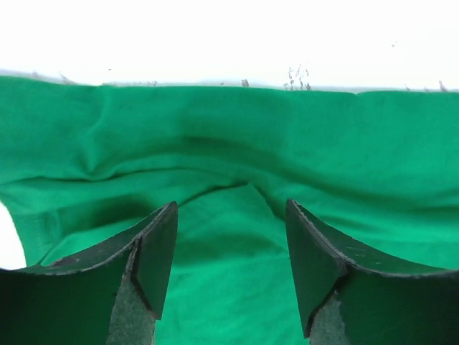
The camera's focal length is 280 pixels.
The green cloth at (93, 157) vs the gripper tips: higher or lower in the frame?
higher
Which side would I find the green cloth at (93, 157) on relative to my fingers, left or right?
left
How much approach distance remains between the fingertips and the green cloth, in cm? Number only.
3.5
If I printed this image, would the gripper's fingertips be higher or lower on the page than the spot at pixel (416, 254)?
higher
